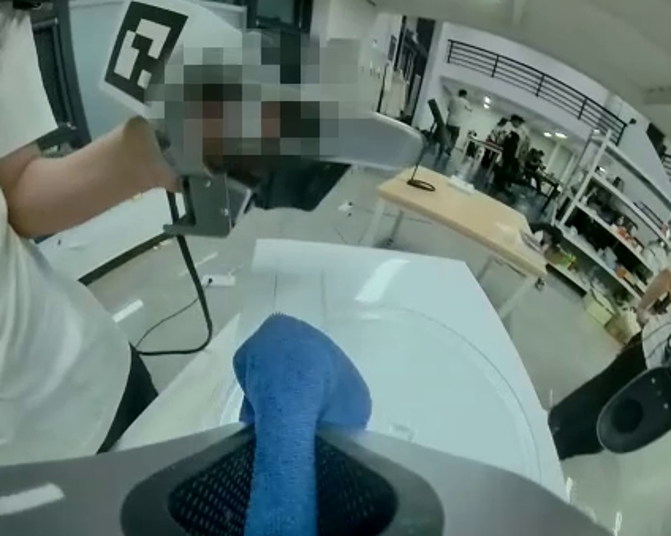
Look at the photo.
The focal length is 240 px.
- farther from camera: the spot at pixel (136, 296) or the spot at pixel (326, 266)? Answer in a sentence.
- The spot at pixel (136, 296) is deeper.
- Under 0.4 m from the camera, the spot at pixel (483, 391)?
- yes
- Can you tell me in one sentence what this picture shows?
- A wide-angle view of a bright indoor workspace with a blue cloth in front of a white tabletop, a person in a white top on the left, and other people farther back in the room.
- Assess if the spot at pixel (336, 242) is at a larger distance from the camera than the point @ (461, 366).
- yes
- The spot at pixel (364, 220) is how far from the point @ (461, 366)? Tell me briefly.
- ~2.36 m
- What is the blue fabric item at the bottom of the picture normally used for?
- Wiping or drying things
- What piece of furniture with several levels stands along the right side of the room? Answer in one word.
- Shelf
